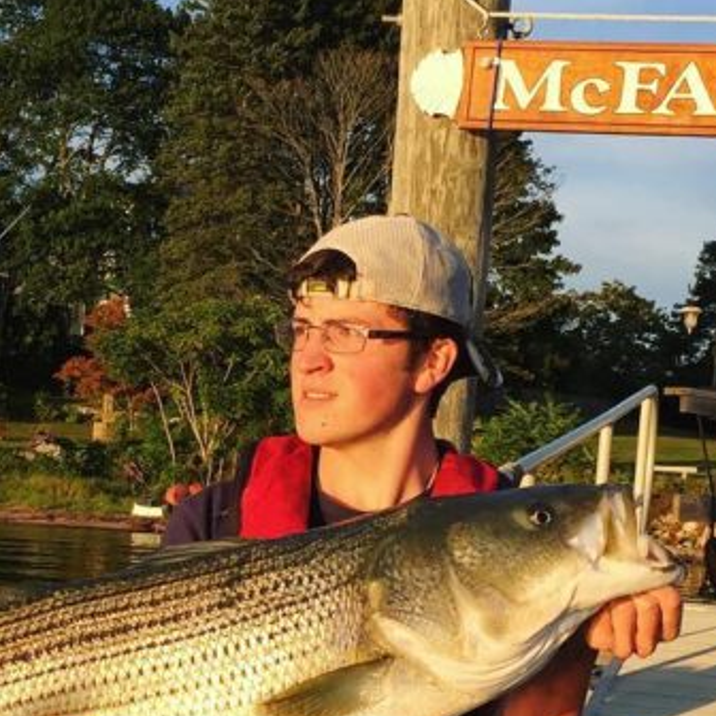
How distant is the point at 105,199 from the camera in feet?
235

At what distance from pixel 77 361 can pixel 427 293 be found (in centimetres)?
5900

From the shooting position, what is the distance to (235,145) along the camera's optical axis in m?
57.7

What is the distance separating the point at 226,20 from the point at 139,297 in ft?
37.1

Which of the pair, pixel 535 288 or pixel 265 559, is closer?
pixel 265 559

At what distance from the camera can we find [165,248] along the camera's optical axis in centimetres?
5814

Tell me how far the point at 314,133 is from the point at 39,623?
52.5 m

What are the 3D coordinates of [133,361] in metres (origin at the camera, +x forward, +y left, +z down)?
(47.02, 6.59, 0.08)

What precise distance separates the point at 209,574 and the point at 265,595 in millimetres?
138

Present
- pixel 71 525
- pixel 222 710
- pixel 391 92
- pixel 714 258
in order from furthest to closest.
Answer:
pixel 714 258 → pixel 391 92 → pixel 71 525 → pixel 222 710

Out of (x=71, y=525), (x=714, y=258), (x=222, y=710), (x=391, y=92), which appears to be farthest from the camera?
(x=714, y=258)

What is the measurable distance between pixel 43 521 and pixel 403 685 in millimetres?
42494

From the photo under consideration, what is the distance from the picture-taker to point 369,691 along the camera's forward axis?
112 inches

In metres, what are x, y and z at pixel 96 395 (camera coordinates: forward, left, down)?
(58.76, 9.60, 1.34)

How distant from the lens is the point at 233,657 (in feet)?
9.82

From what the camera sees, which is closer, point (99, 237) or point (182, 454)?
point (182, 454)

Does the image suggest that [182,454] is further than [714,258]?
No

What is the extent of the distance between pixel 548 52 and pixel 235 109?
52155 millimetres

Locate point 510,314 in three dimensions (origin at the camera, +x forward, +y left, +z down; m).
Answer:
(53.45, -4.94, -1.38)

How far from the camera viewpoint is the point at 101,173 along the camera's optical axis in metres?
74.6

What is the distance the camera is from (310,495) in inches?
130

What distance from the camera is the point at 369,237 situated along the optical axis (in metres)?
3.28

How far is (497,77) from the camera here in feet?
26.0
